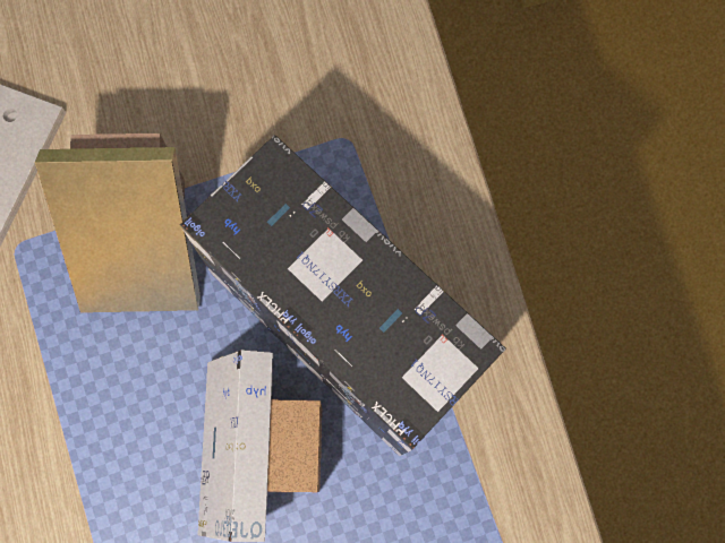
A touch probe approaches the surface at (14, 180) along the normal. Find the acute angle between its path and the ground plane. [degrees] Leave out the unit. 90
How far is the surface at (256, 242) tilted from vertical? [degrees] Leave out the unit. 90
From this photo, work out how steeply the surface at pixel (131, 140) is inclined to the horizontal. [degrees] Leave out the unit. 0
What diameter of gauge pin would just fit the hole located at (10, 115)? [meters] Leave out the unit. 0.012
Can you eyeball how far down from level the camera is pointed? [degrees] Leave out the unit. 77
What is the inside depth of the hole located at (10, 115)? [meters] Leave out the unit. 0.008
